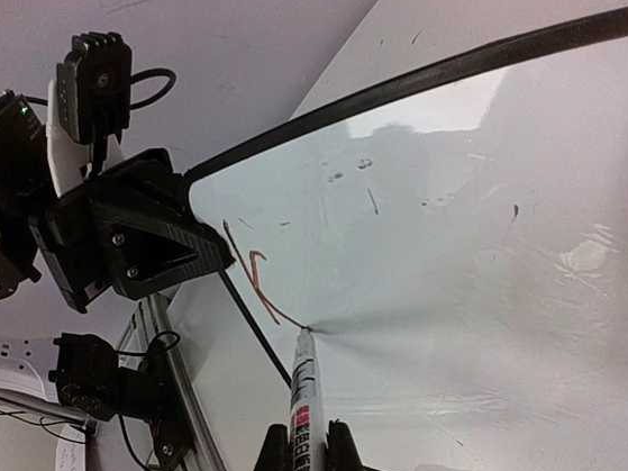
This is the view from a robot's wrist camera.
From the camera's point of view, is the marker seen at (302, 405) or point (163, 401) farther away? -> point (163, 401)
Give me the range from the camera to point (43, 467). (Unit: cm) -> 65.9
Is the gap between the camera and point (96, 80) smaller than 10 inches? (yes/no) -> Yes
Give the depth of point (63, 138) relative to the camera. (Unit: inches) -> 7.0
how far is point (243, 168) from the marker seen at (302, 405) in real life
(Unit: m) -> 0.083
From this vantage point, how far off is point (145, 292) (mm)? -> 201
